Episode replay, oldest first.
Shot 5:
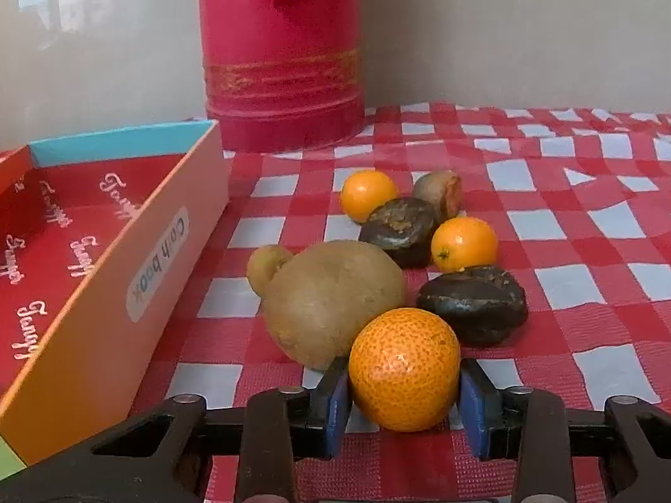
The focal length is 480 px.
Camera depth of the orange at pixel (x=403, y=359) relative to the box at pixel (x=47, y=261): closer.
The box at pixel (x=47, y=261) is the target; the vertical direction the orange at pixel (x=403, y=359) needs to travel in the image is up.
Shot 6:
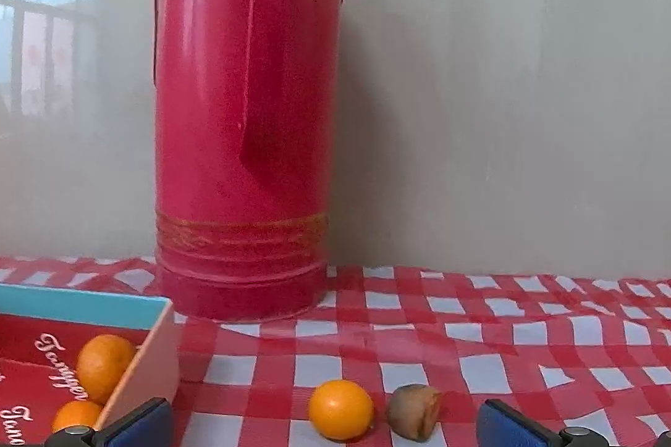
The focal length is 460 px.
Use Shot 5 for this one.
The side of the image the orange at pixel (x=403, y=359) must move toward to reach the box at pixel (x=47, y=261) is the left.
